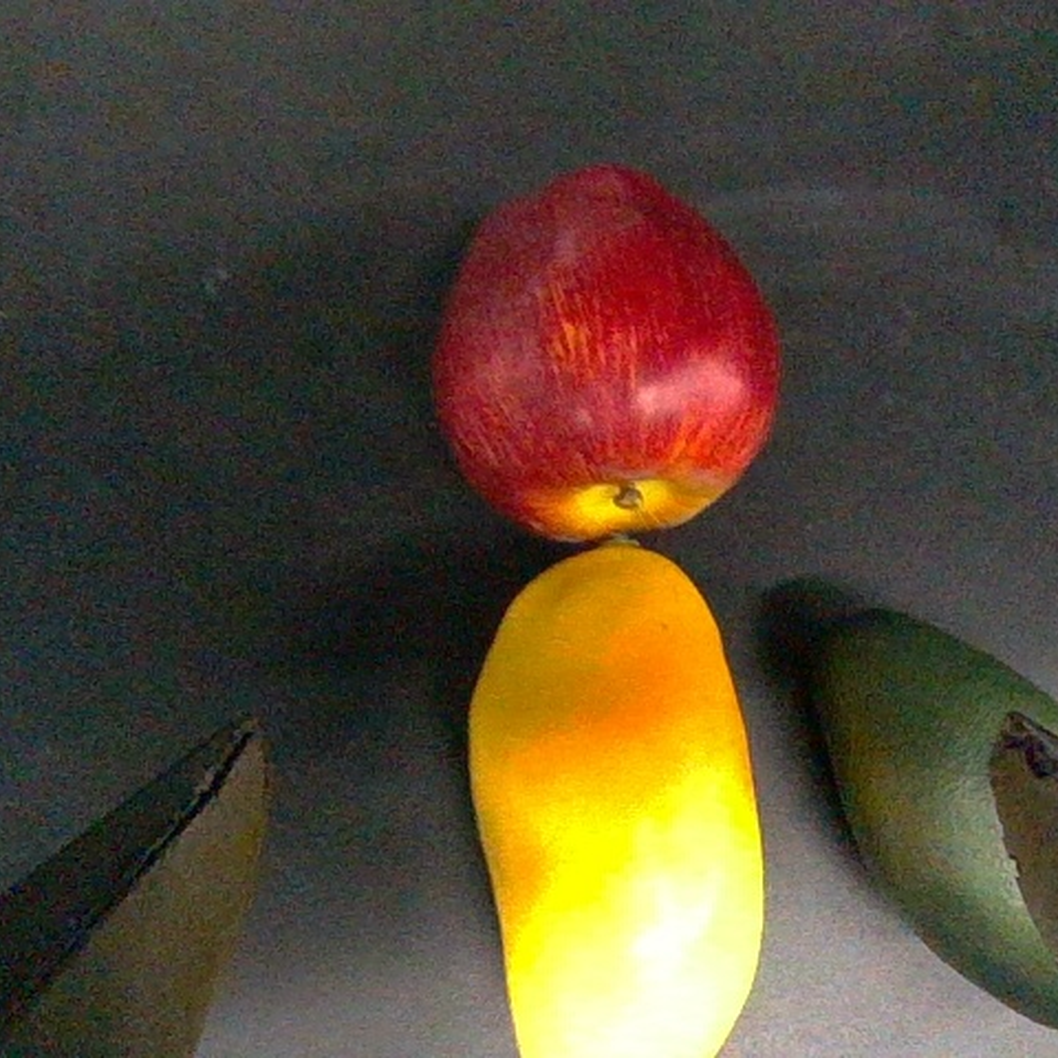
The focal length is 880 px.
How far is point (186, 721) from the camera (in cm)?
21.2
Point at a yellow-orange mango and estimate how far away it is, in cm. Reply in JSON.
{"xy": [618, 818], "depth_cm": 16.5}
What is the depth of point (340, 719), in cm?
21.3
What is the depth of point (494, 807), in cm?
17.8
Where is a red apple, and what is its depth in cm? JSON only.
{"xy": [605, 353], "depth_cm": 16.9}
